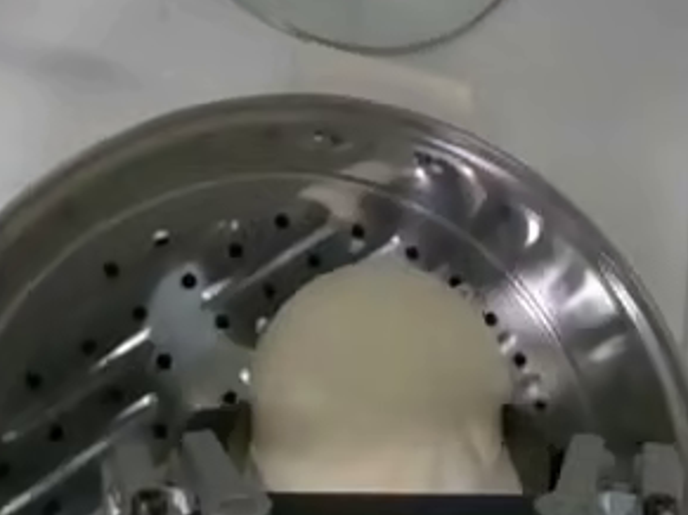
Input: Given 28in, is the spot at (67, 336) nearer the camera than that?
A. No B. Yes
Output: B. Yes
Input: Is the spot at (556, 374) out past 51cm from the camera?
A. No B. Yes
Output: A. No
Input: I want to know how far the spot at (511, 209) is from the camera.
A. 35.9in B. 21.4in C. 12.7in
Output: C. 12.7in
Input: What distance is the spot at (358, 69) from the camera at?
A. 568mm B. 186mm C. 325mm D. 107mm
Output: A. 568mm
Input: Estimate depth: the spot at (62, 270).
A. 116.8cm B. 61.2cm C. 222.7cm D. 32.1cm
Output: D. 32.1cm
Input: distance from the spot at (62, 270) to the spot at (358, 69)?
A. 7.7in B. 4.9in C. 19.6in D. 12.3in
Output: D. 12.3in
